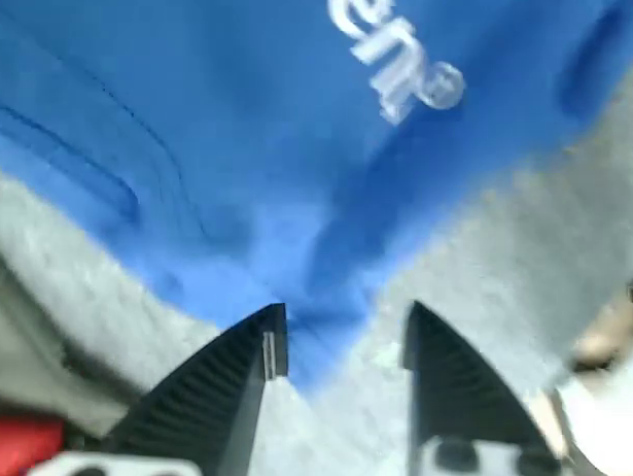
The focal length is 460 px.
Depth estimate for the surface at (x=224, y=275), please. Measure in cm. 16.0 cm
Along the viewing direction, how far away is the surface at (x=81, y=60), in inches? 4.9 in
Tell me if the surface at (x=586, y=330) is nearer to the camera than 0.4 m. Yes
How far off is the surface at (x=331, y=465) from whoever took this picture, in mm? 211 mm
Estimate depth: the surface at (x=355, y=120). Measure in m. 0.145 m
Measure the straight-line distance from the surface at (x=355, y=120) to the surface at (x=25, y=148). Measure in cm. 9.6 cm
